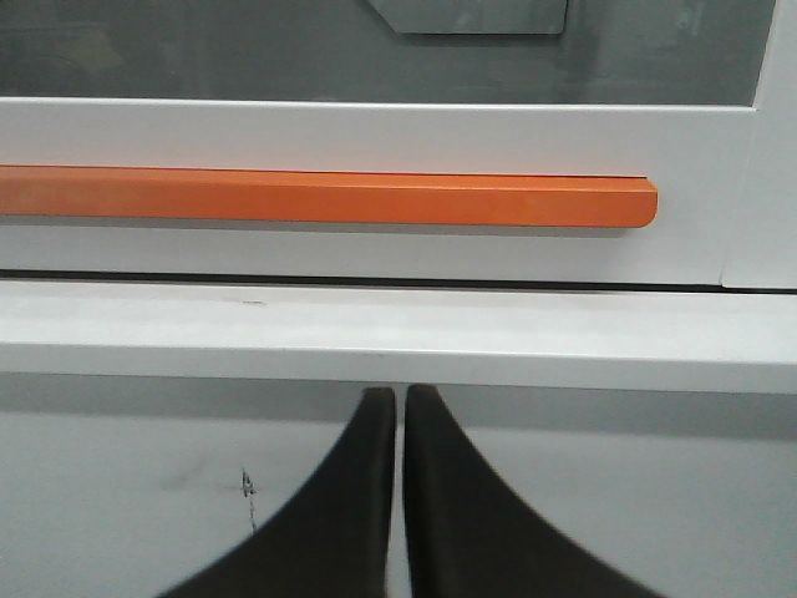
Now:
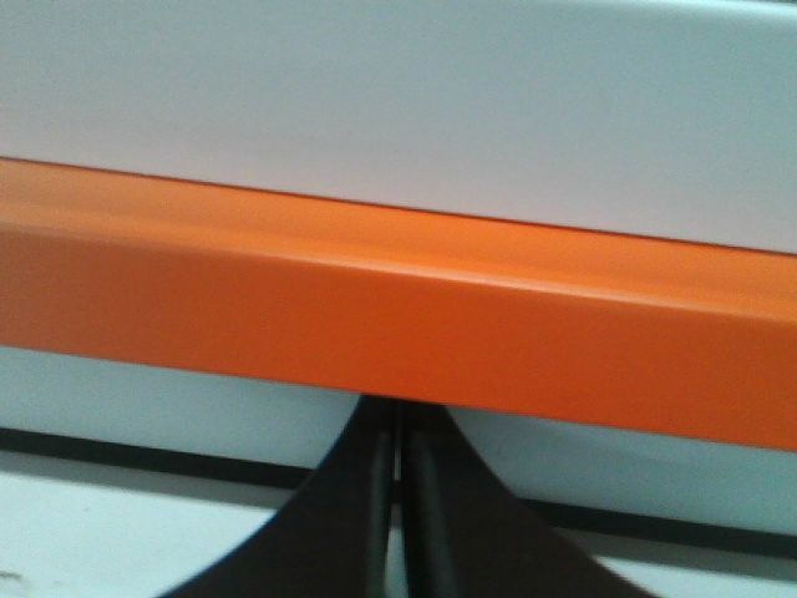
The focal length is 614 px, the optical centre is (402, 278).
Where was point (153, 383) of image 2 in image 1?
[266, 237]
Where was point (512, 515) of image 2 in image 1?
on the gripper
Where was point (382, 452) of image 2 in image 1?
on the gripper
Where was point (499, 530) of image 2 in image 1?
on the gripper
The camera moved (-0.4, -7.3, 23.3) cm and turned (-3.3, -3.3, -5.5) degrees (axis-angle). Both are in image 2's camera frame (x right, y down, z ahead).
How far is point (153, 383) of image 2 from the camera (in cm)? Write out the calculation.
In image 1: (266, 237)
Lens distortion: small
Without the rotation = (266, 237) rotated by (3.3, 3.3, 5.5) degrees = (308, 191)
Disparity in y = 191 - 383 = -192 px
Pixels from centre = 191 - 278 = -87 px
Depth = (focal length × move down - pixels from centre × move ahead) / disparity = (614 × (-7.3) - (-87) × 23.3) / (-192) = (-4482.2 - (-2027.1)) / (-192) = -2455.1 / (-192) = 12.8 cm
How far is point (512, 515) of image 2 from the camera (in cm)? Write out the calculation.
In image 1: it moves with the camera, so can't triangulate
Depth ≈ 7.8 cm
